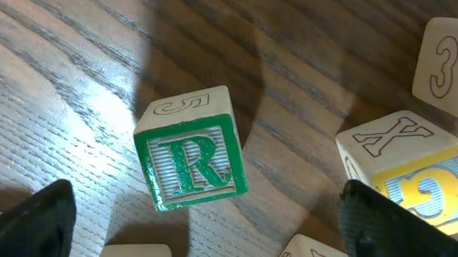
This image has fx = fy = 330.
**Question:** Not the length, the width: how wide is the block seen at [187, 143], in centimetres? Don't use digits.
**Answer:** three centimetres

